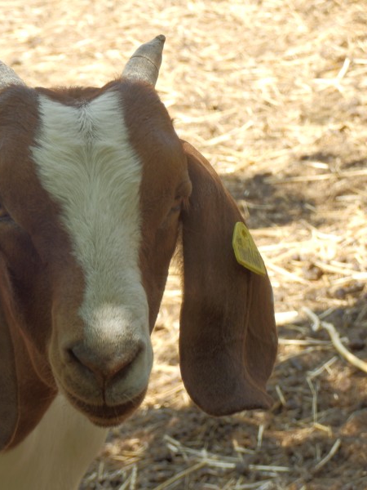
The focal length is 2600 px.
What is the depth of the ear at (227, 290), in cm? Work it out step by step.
Opposite edges: (210, 164), (206, 413)
True span ~ 18.5 cm
Span in the image = sqrt((210 - 206)**2 + (413 - 164)**2) = 249 px
Distance from the camera = focal length * true span / span in the image = 2600 * 18.5 / 249 = 193.2 cm
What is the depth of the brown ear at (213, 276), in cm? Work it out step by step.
Opposite edges: (210, 164), (206, 413)
True span ~ 18.5 cm
Span in the image = sqrt((210 - 206)**2 + (413 - 164)**2) = 249 px
Distance from the camera = focal length * true span / span in the image = 2600 * 18.5 / 249 = 193.2 cm
